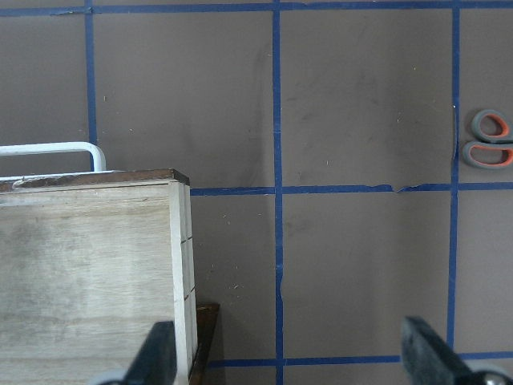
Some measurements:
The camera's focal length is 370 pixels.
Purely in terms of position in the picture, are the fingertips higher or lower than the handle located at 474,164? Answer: lower
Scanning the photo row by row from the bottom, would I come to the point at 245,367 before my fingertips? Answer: yes
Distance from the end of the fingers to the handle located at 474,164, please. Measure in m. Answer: 0.438m
